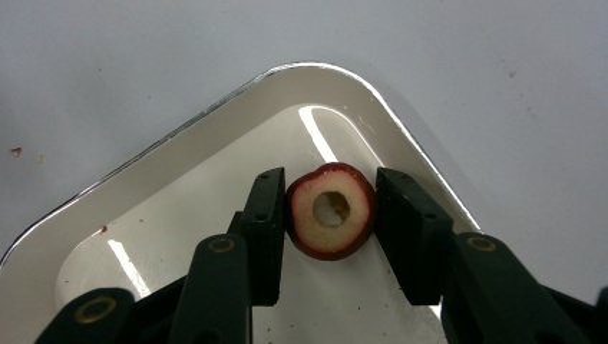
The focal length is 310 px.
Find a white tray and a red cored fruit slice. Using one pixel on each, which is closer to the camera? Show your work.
White tray: at (307, 118), depth ≈ 12.1 cm
Red cored fruit slice: at (330, 195), depth ≈ 9.7 cm
Comparison: 9.7 < 12.1
Closer to the camera: red cored fruit slice
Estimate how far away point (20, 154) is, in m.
0.13
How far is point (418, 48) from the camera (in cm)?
12.3
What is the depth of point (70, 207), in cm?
10.7
